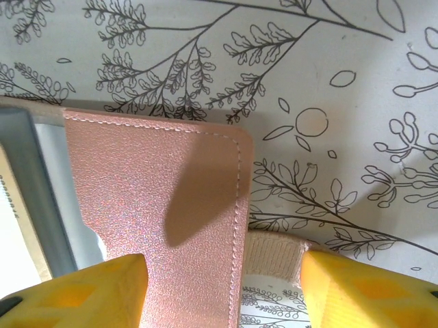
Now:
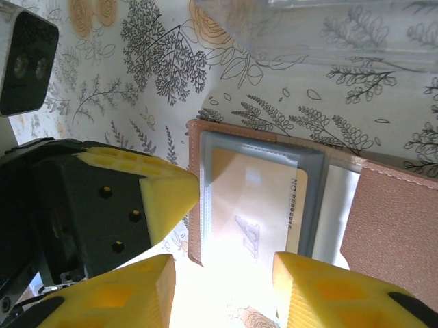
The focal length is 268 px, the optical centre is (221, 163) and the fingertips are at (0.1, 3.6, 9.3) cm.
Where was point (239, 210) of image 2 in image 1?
out of view
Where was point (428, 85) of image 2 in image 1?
[84, 7]
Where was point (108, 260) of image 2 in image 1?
out of view
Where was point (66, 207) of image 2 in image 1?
out of view
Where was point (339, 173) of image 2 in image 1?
[50, 132]
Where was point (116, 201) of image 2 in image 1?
out of view
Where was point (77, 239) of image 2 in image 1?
out of view
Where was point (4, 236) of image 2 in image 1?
out of view
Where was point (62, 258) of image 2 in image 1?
out of view
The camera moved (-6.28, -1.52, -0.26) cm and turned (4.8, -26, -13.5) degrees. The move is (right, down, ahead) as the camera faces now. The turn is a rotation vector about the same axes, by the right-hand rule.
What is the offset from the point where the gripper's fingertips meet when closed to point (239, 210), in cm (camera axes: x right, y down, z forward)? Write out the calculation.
Match in image 1: out of view, so can't triangulate
Depth ≈ 14.3 cm
Right of the camera = (x - centre x) · depth / focal length = (239 - 221) · 14.3 / 268 = 1.0 cm
Down from the camera = (y - centre y) · depth / focal length = (210 - 163) · 14.3 / 268 = 2.5 cm
From the fingertips = (right, down, depth) - fingertips = (1.0, 2.5, 14.3) - (0.1, 3.6, 9.3) = (0.9, -1.1, 5.0) cm
Would the fingertips close on that exact spot? no
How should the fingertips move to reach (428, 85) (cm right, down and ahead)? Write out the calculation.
Match in image 1: (84, 7)
Lens distortion: small
With the camera's turn undone = (84, 7) rotated by (-4.8, 26, 13.5) degrees = (249, 36)
Shift in x = 249 - 428 = -179 px
Pixels from centre = 249 - 221 = 28 px
Depth = (focal length · move right - pixels from centre · move ahead) / shift = (268 · (-6.28) - 28 · (-0.26)) / (-179) = (-1683.04 - (-7.28)) / (-179) = -1675.76 / (-179) = 9.4 cm
Right of the camera = (x - centre x) · depth / focal length = (428 - 221) · 9.4 / 268 = 7.3 cm
Down from the camera = (y - centre y) · depth / focal length = (85 - 163) · 9.4 / 268 = -2.7 cm
From the fingertips = (right, down, depth) - fingertips = (7.3, -2.7, 9.4) - (0.1, 3.6, 9.3) = (7.2, -6.3, 0.1) cm
Would the fingertips close on that exact spot? no
